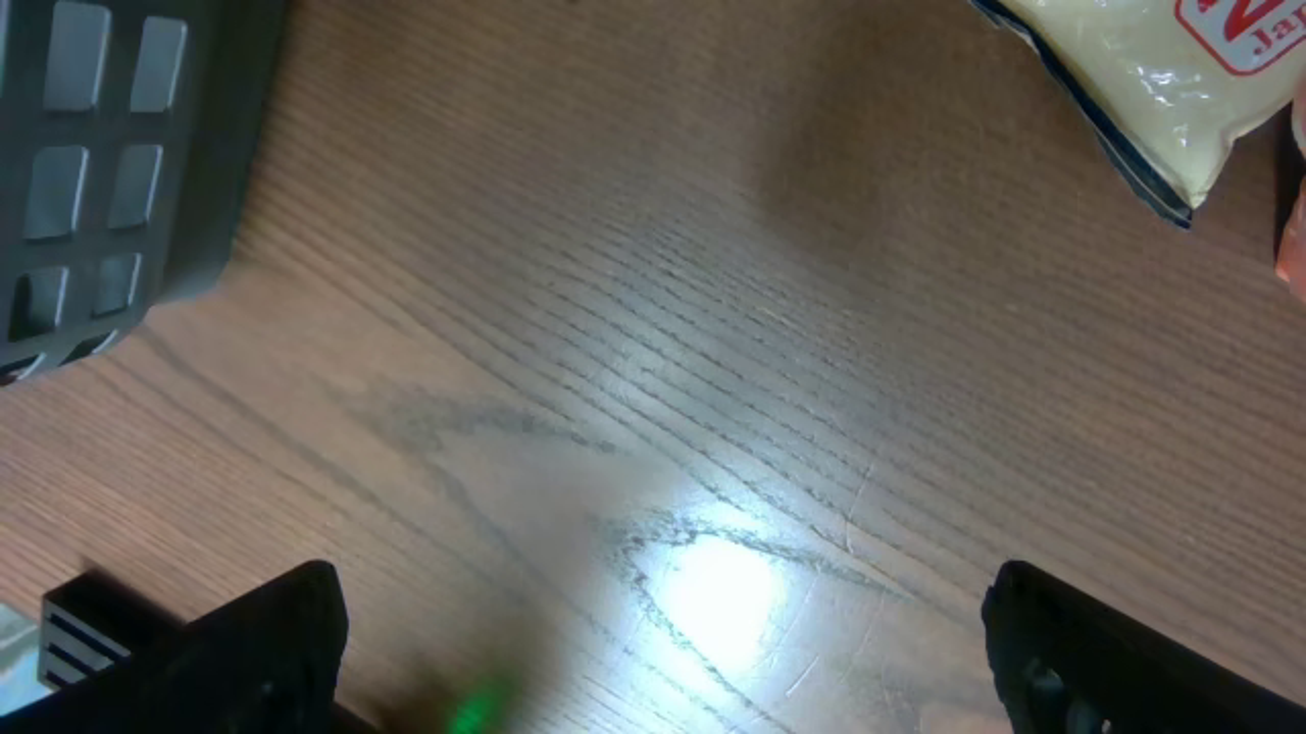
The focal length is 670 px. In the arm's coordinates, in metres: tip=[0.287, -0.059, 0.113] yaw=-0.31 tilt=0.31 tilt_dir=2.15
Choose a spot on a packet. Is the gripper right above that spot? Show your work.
Packet: pixel (1176, 70)
Spot straight below the gripper: (749, 374)
Error right in the image ≈ 0.087 m
Error up in the image ≈ 0.082 m
Image right, in the arm's axes = (cos(yaw), sin(yaw)) = (cos(-0.31), sin(-0.31)) = (0.952, -0.305)
Image up, in the arm's axes = (-sin(yaw), cos(yaw)) = (0.305, 0.952)
Move = error right * image right + error up * image up = 0.087 * (0.952, -0.305) + 0.082 * (0.305, 0.952) = (0.108, 0.052) m
New position = tip + move = (0.287, -0.059) + (0.108, 0.052) = (0.395, -0.007) m
Length of the move = sqrt(0.108^2 + 0.052^2) = 0.120 m
Lined up (within 0.02 m)? 0.120 >= 0.02, so no
